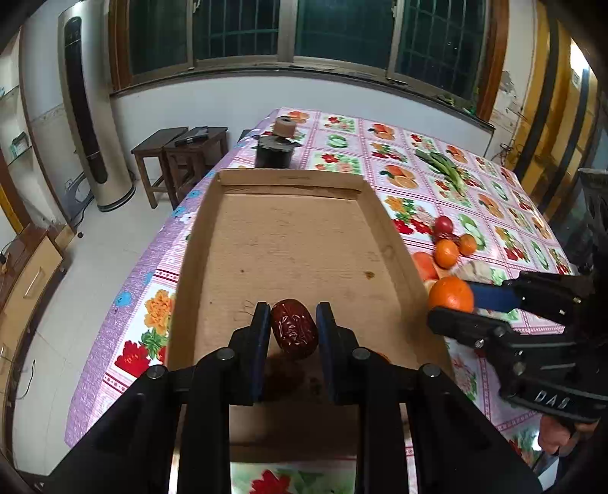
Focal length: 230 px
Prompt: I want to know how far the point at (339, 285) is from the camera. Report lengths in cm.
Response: Around 22.4 centimetres.

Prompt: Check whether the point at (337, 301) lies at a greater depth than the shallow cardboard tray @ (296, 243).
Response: No.

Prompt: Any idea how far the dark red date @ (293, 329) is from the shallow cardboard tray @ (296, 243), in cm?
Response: Around 15.6 centimetres.

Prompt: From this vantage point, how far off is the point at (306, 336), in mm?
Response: Around 105 millimetres.

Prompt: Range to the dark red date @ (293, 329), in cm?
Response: Around 10.7 centimetres.

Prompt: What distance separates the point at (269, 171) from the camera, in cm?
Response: Around 29.1 centimetres.

